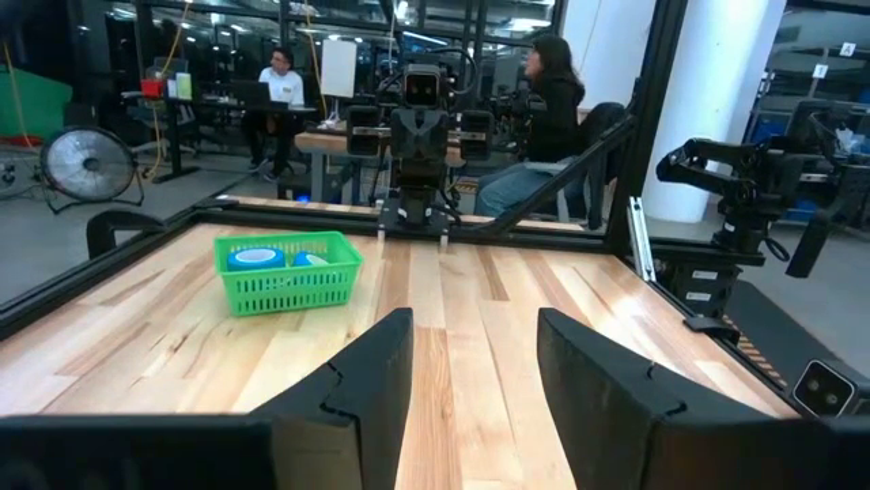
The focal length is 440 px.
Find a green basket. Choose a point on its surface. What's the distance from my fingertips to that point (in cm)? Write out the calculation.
Where the fingertips would meet: pixel (478, 326), depth ≈ 11.0 cm
Green basket: pixel (291, 287), depth ≈ 47.4 cm
Ahead = object depth − fingertip depth = 47.4 − 11.0 = 36.4 cm
Right of the fingertips ≈ -16.8 cm
Down from the fingertips ≈ 2.3 cm
Distance = √(ahead² + right² + down²) = √(36.4² + (-16.8)² + 2.3²) = 40.2 cm
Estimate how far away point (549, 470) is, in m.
0.311
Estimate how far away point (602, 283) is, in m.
0.656
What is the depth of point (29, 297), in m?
0.429
